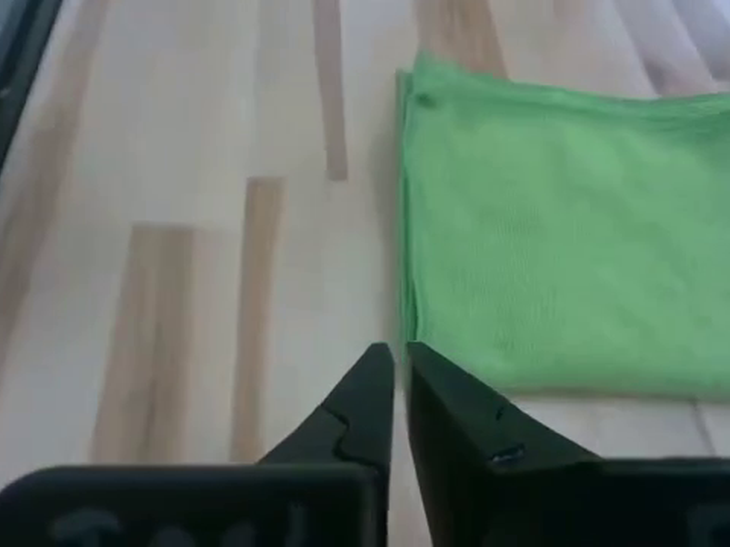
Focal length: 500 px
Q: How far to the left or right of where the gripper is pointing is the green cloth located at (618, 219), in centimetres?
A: 11.4 cm to the right
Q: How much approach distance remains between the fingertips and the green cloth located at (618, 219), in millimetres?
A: 128 mm
